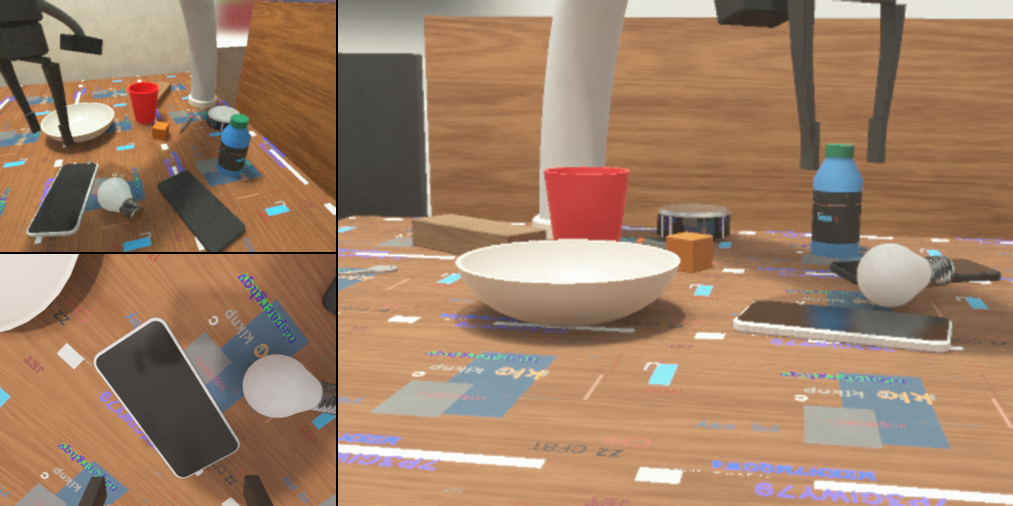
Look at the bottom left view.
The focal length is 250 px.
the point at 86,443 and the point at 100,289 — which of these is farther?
the point at 86,443

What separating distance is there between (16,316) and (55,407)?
89mm

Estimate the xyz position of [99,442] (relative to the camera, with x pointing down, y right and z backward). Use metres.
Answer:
(0.062, -0.068, -0.248)

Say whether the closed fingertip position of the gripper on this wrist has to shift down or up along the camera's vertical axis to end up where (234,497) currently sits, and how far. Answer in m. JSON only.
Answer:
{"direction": "down", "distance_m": 0.075}

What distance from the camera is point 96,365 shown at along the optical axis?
21.7cm

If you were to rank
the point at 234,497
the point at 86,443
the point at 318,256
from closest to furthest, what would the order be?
the point at 318,256 → the point at 86,443 → the point at 234,497

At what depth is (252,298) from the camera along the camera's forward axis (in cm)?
21.0

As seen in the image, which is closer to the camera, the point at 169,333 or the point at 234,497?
the point at 169,333

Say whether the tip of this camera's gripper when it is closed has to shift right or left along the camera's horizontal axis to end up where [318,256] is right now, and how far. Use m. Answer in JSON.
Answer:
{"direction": "right", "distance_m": 0.117}

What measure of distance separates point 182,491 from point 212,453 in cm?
5.9

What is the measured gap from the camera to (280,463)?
25.8 cm

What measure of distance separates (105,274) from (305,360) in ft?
0.61

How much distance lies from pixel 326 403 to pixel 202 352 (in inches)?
4.19

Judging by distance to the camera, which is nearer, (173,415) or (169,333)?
(169,333)

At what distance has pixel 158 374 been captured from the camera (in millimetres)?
220

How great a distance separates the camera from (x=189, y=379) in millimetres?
221

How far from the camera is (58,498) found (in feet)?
0.88

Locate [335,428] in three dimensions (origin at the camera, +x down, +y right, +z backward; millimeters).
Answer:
(48, 164, -247)

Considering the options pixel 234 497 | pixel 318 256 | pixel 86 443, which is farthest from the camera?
pixel 234 497

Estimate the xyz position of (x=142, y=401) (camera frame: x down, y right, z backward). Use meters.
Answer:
(0.019, -0.022, -0.227)

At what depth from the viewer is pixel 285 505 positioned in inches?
10.77

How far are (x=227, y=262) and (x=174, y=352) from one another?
0.08 meters

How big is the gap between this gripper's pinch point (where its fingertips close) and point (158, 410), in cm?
11.1

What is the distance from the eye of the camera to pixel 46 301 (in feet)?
0.55

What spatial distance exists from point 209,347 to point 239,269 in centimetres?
6.6

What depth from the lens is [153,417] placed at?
0.760ft

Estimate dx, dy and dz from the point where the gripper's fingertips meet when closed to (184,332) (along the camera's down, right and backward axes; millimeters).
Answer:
(-92, 11, -96)
